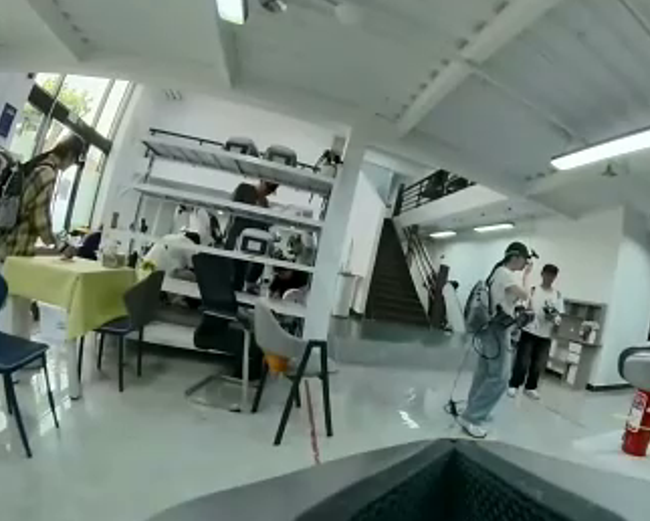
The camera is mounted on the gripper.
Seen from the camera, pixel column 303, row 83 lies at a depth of 3.22 m.
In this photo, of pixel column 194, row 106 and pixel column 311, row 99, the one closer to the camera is pixel column 311, row 99.
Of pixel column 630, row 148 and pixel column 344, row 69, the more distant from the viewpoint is pixel column 344, row 69.
